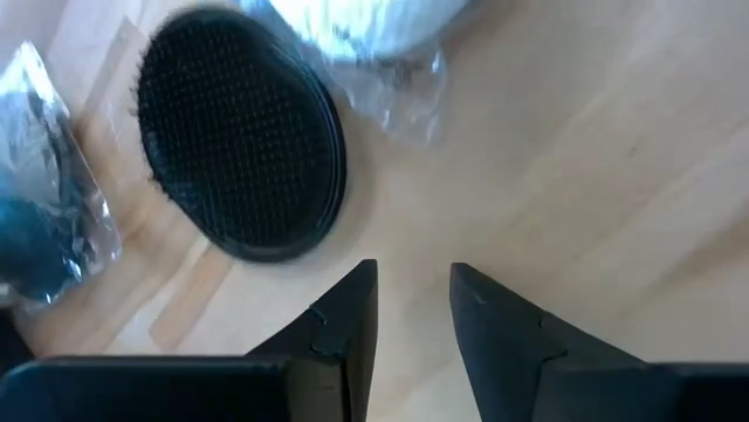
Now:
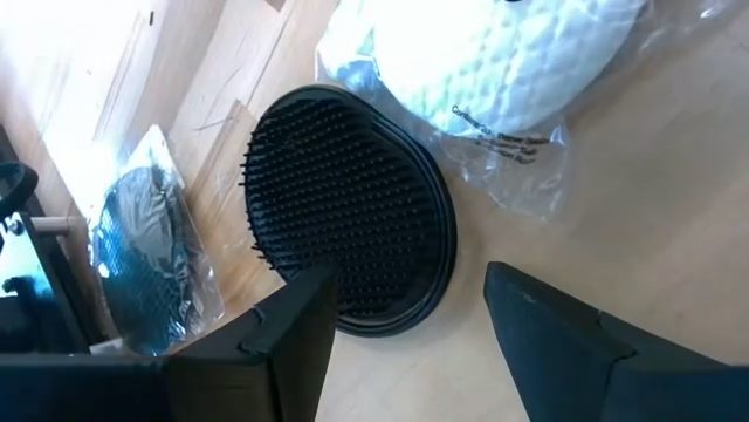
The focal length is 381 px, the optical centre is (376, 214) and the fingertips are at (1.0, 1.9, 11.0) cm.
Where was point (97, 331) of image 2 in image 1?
out of view
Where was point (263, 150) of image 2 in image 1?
[155, 73]
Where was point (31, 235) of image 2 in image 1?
out of view
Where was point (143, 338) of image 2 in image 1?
[33, 281]
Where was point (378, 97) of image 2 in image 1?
[268, 18]
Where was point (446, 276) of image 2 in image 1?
[336, 201]
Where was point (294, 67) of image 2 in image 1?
out of view
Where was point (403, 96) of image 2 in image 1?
[289, 16]
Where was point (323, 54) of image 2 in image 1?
out of view
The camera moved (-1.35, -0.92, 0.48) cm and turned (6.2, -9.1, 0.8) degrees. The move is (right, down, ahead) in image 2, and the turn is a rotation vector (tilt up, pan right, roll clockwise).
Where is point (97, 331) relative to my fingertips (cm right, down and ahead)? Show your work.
In image 1: out of view, so can't triangulate
Depth ≈ 22.1 cm
Right of the camera ≈ -16.5 cm
Down from the camera ≈ 6.9 cm
From the fingertips = (right, down, depth) − fingertips = (-16.5, 6.9, 22.1) − (1.0, 1.9, 11.0) = (-17.5, 5.0, 11.1) cm
If I closed now, would that point be between the fingertips? no
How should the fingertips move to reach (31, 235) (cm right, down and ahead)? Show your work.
In image 1: out of view, so can't triangulate
Depth ≈ 22.7 cm
Right of the camera ≈ -20.9 cm
Down from the camera ≈ 1.3 cm
From the fingertips = (right, down, depth) − fingertips = (-20.9, 1.3, 22.7) − (1.0, 1.9, 11.0) = (-21.9, -0.6, 11.7) cm
If I closed now, would that point be between the fingertips? no
